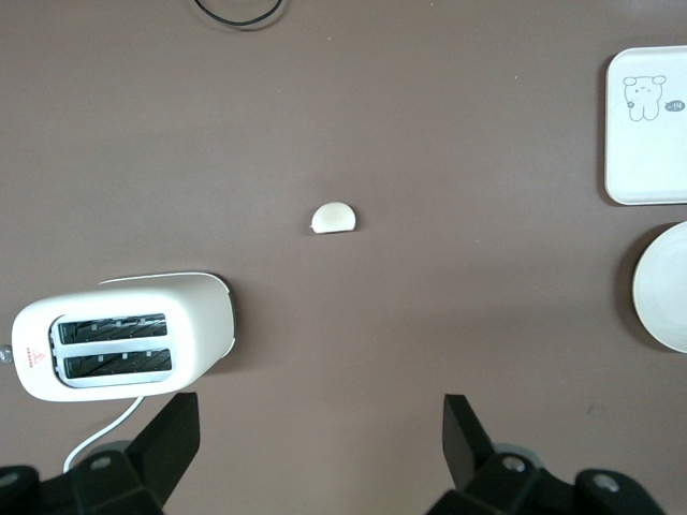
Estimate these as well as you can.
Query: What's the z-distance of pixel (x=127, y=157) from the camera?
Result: 62.1 centimetres
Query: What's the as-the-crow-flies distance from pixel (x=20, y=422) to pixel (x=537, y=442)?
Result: 81.2 centimetres
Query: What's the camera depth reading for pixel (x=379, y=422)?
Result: 64.4 centimetres
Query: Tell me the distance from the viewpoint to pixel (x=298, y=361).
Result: 64.0 centimetres
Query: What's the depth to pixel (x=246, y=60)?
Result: 60.7 centimetres
